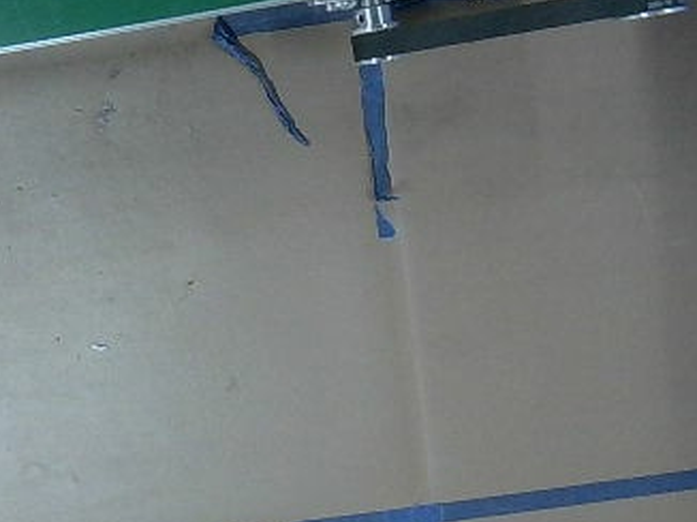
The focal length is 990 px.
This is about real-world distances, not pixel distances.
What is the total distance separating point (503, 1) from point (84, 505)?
30.3 centimetres

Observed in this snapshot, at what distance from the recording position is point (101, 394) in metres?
0.47

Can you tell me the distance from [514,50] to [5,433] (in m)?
0.29

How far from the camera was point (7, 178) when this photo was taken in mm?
445

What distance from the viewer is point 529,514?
0.48m

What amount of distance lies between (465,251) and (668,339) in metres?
0.10

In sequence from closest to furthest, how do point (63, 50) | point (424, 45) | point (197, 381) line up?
point (424, 45) → point (63, 50) → point (197, 381)

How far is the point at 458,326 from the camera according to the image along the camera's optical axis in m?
0.46

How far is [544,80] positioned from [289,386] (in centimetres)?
18.0

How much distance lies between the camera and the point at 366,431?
0.47m

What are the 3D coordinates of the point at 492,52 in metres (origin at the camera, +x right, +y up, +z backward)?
(0.062, 0.090, -0.436)

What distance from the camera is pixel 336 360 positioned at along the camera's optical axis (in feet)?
1.52

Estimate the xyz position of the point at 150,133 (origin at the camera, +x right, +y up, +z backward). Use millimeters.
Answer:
(-88, 56, -441)

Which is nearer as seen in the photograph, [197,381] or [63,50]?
[63,50]

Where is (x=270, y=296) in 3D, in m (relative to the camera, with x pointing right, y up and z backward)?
(-0.036, -0.016, -0.457)

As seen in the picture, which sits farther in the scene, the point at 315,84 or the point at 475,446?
the point at 475,446

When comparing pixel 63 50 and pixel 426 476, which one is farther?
pixel 426 476

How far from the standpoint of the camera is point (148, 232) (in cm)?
45.0

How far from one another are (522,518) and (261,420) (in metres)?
0.14

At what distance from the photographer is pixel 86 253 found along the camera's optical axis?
0.45m

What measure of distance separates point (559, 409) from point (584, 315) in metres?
0.05

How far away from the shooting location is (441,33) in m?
0.38

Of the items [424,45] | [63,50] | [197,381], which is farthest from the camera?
[197,381]
